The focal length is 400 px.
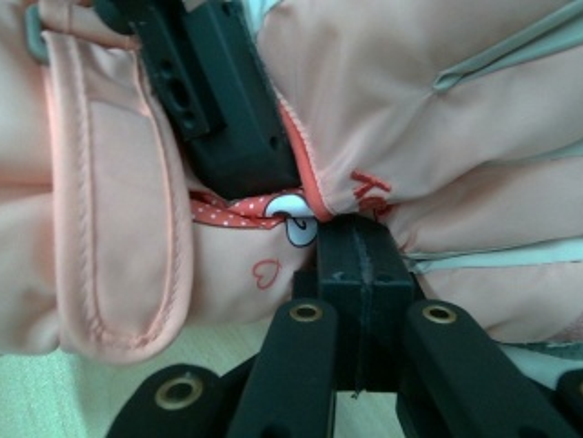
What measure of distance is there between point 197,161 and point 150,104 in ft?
0.07

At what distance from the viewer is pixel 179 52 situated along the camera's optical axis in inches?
2.57

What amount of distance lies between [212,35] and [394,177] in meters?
0.04

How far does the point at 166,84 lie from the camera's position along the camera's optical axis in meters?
0.07

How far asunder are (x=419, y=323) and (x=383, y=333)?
1.1 centimetres

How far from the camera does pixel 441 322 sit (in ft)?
0.22

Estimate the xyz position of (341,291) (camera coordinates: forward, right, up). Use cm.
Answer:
(7.4, 0.9, -1.3)

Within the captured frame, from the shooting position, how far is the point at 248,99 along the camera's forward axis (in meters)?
0.07

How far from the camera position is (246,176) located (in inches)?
3.02

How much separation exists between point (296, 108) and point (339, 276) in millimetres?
41

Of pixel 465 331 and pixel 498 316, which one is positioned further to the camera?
pixel 498 316

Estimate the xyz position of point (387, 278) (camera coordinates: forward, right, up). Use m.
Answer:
(0.075, 0.018, -0.011)

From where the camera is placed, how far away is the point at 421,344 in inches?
2.47

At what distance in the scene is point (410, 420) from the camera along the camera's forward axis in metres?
0.07

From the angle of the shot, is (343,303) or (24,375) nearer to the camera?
(343,303)

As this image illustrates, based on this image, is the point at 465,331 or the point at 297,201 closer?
the point at 465,331

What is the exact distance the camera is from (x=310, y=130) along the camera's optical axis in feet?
0.31

